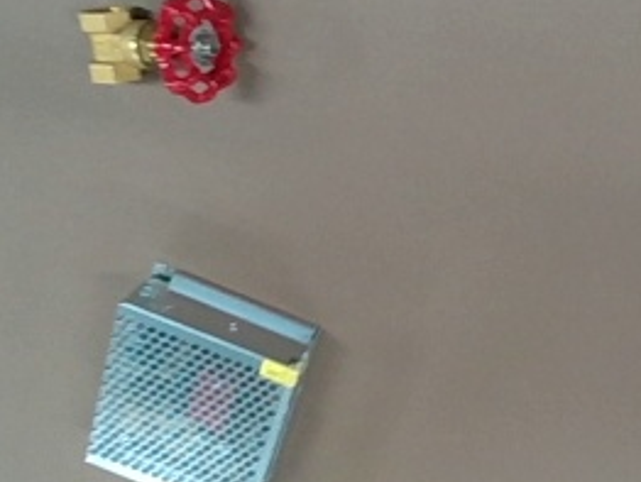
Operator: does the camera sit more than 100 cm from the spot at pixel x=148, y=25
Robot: no
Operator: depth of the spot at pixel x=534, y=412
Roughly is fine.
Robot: about 51 cm
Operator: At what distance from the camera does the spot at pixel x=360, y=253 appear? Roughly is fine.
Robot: about 50 cm
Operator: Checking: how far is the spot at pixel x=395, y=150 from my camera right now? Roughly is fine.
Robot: about 47 cm
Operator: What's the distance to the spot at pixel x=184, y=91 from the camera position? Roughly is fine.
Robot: about 45 cm
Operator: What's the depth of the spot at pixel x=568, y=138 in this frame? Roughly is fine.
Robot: about 45 cm
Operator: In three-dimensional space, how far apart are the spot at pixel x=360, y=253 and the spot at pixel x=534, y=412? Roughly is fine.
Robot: about 13 cm
